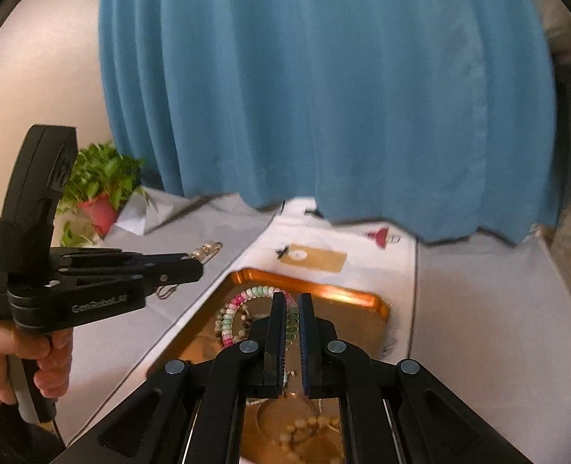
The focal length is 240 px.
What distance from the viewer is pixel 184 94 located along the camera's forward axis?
0.502m

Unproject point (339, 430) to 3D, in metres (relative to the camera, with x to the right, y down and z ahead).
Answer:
(0.051, 0.191, 0.167)

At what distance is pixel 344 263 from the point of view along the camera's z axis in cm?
39.7

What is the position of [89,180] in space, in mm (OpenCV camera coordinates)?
(-545, -146, 488)

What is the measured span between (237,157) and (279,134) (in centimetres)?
12.2

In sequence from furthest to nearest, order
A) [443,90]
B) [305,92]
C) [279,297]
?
[305,92]
[443,90]
[279,297]

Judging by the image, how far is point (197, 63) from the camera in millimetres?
471

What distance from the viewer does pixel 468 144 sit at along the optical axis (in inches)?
10.73

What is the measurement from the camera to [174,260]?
167mm

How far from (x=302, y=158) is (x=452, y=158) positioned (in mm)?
323

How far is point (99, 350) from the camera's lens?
0.267 meters

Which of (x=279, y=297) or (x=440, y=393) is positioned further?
(x=279, y=297)

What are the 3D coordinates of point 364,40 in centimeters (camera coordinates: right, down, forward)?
(12.9, -32.2, 28.8)

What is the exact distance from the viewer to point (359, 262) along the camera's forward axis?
394mm

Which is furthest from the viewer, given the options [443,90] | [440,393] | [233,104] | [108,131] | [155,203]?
[108,131]

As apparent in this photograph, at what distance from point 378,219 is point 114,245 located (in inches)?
28.15

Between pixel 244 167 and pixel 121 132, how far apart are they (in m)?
0.559

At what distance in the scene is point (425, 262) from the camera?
1.187ft

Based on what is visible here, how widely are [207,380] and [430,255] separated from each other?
0.424m

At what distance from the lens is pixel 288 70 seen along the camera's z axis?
41.8 centimetres

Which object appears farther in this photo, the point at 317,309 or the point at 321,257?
the point at 321,257

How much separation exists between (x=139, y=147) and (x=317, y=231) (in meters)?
0.632

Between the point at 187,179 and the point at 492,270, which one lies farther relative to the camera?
the point at 187,179
